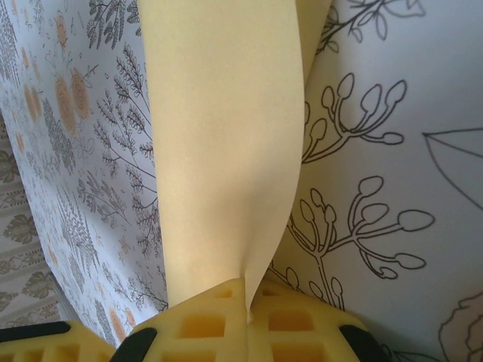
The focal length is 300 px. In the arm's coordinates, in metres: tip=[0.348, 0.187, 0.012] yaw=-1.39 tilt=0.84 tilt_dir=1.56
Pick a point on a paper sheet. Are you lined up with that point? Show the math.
Paper sheet: at (227, 82)
Where the gripper would land if lowered vertically: (252, 289)
Offset right in the image ≈ -0.002 m
Offset up in the image ≈ 0.063 m
Image right, in the arm's axes = (cos(yaw), sin(yaw)) = (cos(-1.39), sin(-1.39)) = (0.180, -0.984)
Image up, in the arm's axes = (-sin(yaw), cos(yaw)) = (0.984, 0.180)
Move = offset right × image right + offset up × image up = -0.002 × (0.180, -0.984) + 0.063 × (0.984, 0.180) = (0.062, 0.013) m
Goal = tip + move = (0.348, 0.187) + (0.062, 0.013) = (0.410, 0.200) m
Length of the move = √(0.062² + 0.013²) = 0.063 m
Lined up (within 0.02 m)? 0.063 ≥ 0.02, so no
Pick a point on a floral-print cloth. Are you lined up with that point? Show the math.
Floral-print cloth: at (381, 241)
Where the gripper would land if lowered vertically: (252, 289)
Offset right in the image ≈ 0.038 m
Offset up in the image ≈ 0.033 m
Image right, in the arm's axes = (cos(yaw), sin(yaw)) = (cos(-1.39), sin(-1.39)) = (0.180, -0.984)
Image up, in the arm's axes = (-sin(yaw), cos(yaw)) = (0.984, 0.180)
Move = offset right × image right + offset up × image up = 0.038 × (0.180, -0.984) + 0.033 × (0.984, 0.180) = (0.039, -0.031) m
Goal = tip + move = (0.348, 0.187) + (0.039, -0.031) = (0.387, 0.156) m
Length of the move = √(0.039² + (-0.031)²) = 0.050 m
Lined up (within 0.02 m)? 0.050 ≥ 0.02, so no
